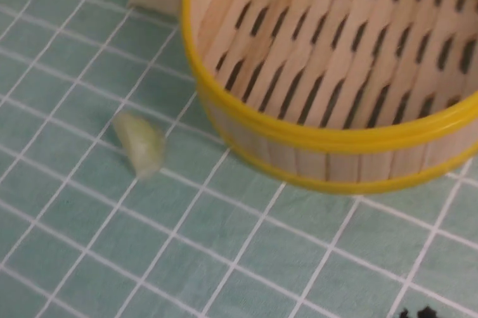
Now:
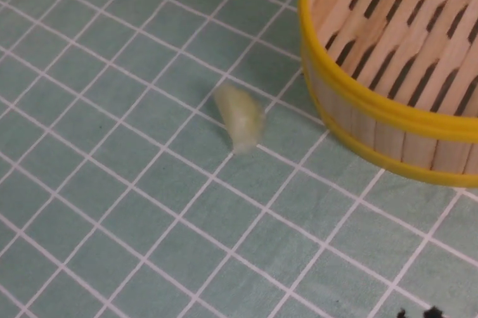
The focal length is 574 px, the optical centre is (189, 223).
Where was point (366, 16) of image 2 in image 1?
[252, 34]
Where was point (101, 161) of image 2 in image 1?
[1, 199]
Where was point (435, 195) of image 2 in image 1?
[335, 204]
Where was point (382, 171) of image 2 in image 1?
[283, 186]
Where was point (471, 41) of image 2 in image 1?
[354, 51]
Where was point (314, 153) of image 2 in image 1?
[217, 173]
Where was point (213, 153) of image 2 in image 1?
[117, 181]
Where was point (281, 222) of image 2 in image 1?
[189, 245]
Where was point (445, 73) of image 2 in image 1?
[332, 85]
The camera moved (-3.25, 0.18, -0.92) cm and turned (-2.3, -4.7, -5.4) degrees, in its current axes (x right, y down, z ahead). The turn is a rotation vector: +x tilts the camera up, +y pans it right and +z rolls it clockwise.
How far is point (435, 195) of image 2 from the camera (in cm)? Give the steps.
Same point in image 1: (335, 204)
Lens distortion: small
Corrected for the turn = (335, 204) rotated by (2.3, 4.7, 5.4) degrees = (389, 197)
Parallax in x = 389 - 435 = -46 px
Pixels from centre = 389 - 189 = 200 px
Depth = (focal length * move right - pixels from centre * move ahead) / parallax = (574 * (-3.25) - 200 * (-0.92)) / (-46) = (-1865.5 - (-184)) / (-46) = -1681.5 / (-46) = 36.6 cm
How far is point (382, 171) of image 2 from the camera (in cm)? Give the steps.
Same point in image 1: (283, 186)
Lens distortion: small
Corrected for the turn = (283, 186) rotated by (2.3, 4.7, 5.4) degrees = (337, 173)
Parallax in x = 337 - 382 = -45 px
Pixels from centre = 337 - 189 = 148 px
Depth = (focal length * move right - pixels from centre * move ahead) / parallax = (574 * (-3.25) - 148 * (-0.92)) / (-45) = (-1865.5 - (-136.16)) / (-45) = -1729.34 / (-45) = 38.4 cm
